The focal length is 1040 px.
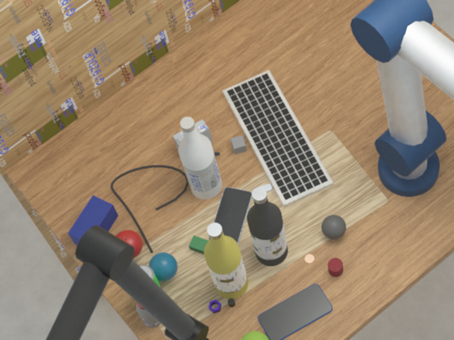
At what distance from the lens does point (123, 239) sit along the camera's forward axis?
2.39m

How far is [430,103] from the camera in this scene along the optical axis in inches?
99.60

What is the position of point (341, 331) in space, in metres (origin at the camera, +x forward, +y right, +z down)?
(2.293, 0.252, 0.355)

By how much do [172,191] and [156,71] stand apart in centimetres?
34.9

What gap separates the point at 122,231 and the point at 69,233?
0.12m

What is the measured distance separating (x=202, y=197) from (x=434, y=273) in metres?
1.14

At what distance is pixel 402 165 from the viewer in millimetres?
2296

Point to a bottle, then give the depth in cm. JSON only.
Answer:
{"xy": [267, 229], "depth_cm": 221.2}

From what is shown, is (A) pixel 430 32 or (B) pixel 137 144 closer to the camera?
(A) pixel 430 32

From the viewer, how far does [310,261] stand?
2.38 m

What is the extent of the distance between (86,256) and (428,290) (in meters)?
1.91

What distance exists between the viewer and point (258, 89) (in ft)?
8.48

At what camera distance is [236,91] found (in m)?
2.59

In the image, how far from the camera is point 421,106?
218.7 cm

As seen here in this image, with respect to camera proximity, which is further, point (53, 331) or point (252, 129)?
point (252, 129)

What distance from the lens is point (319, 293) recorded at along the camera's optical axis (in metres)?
2.33

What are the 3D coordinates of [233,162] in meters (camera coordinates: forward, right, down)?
(2.520, 0.016, -0.018)

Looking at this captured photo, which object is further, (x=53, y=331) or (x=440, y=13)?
(x=440, y=13)
